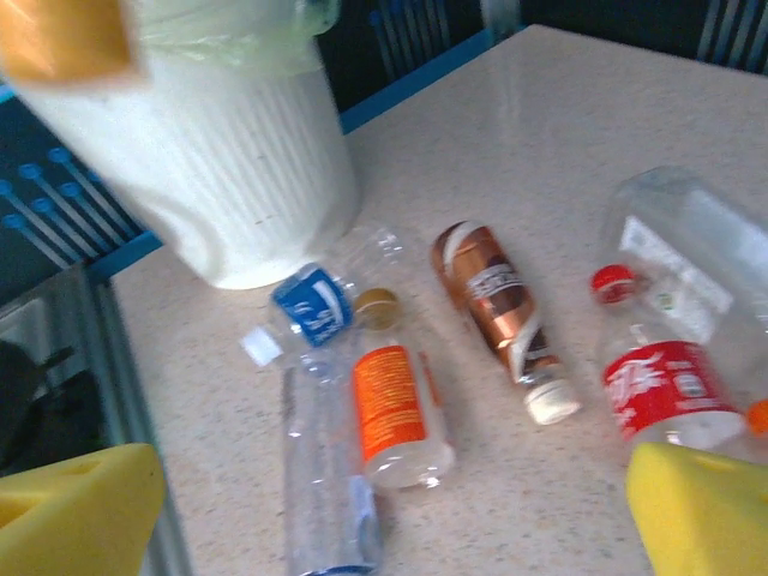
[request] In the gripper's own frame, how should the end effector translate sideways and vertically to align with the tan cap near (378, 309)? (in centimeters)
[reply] left 0.8 cm and down 10.6 cm
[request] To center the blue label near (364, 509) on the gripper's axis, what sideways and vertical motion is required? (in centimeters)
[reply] left 1.6 cm and down 18.2 cm
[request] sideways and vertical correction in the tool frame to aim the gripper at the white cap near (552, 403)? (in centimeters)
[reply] right 10.6 cm and down 12.6 cm
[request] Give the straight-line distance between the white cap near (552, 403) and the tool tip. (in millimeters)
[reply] 238 mm
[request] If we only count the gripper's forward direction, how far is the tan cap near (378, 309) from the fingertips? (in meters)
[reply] 0.263 m
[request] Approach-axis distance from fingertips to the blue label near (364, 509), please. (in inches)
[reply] 5.4 in
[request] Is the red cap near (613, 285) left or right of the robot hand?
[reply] right
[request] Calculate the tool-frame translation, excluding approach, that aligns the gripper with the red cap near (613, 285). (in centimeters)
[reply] right 16.0 cm and down 7.0 cm
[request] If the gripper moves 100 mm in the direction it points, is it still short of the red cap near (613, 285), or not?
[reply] yes
